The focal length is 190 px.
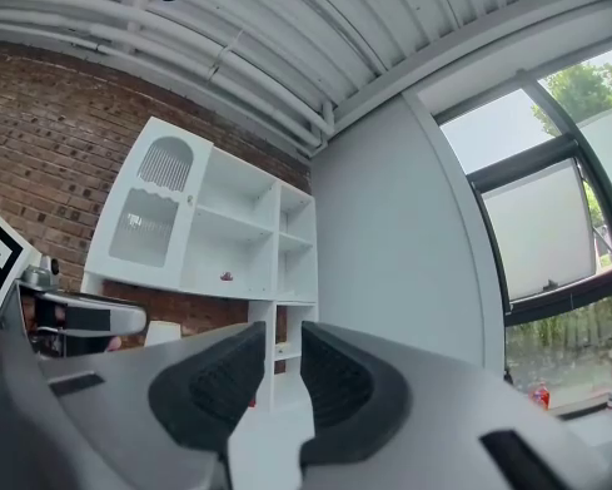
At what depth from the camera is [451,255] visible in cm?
87.1

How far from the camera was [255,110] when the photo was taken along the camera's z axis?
47.77 inches

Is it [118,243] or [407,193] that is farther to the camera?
[407,193]

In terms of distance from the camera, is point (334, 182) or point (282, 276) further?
point (334, 182)

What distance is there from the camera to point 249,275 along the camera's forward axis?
97.0 centimetres

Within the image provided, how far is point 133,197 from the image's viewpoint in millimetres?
475

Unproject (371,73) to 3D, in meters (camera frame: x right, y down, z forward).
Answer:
(0.619, -1.469, 1.259)

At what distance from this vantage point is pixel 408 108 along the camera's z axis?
1171 millimetres

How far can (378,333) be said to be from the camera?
40.26 inches

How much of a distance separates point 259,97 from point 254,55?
445 mm

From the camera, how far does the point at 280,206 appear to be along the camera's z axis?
1.246 metres

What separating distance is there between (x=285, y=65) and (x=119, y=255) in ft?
5.731

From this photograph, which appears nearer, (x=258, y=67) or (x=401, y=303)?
(x=401, y=303)

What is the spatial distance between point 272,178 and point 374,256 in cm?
77.4

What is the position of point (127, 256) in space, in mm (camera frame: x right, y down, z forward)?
(-559, 47, 443)

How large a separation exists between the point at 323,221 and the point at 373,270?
58.1 cm

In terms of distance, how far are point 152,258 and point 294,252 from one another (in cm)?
82.5

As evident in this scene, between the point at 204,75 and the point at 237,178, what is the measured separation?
0.768 m

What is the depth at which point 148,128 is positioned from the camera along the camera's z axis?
1.713 feet

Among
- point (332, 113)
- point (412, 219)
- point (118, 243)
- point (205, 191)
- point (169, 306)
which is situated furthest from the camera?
point (332, 113)

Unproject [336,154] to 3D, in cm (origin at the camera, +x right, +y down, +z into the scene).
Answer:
(28.7, -81.1, 160.7)

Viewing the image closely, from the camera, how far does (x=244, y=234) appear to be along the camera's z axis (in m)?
0.934

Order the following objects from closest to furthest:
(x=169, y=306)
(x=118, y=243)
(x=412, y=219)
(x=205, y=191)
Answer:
(x=118, y=243) → (x=169, y=306) → (x=205, y=191) → (x=412, y=219)
